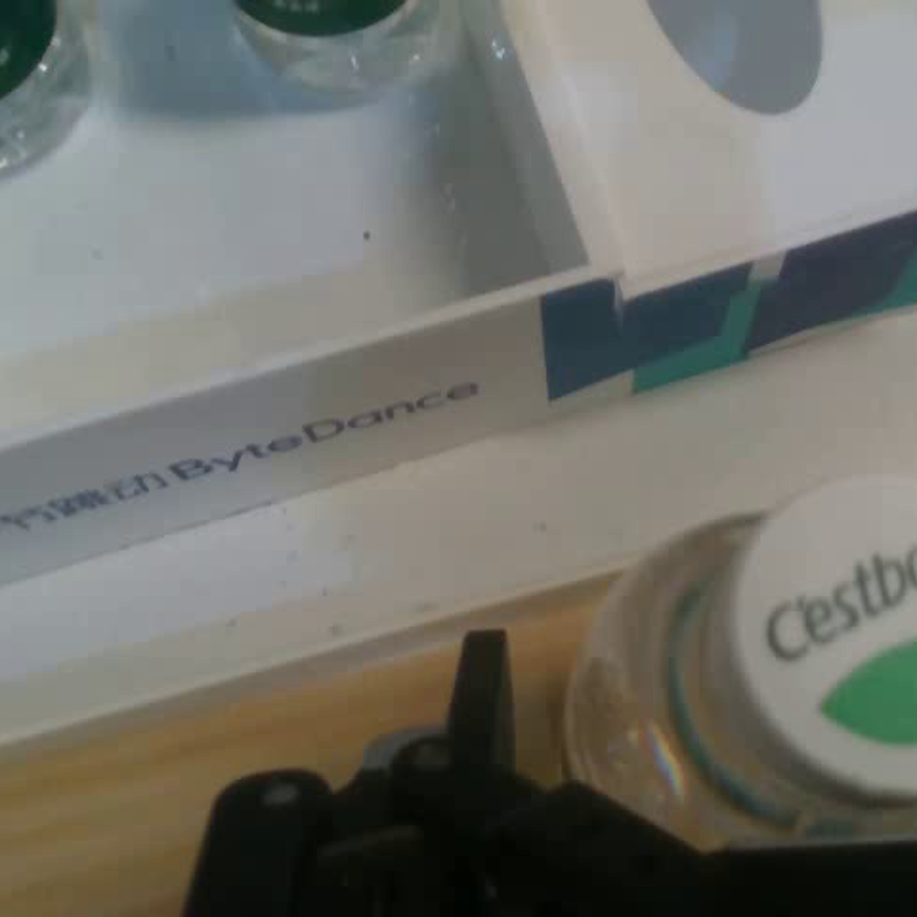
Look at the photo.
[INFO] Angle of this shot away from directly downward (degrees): 18°
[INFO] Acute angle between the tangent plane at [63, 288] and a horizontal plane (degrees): 1°
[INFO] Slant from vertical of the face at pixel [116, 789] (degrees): 89°
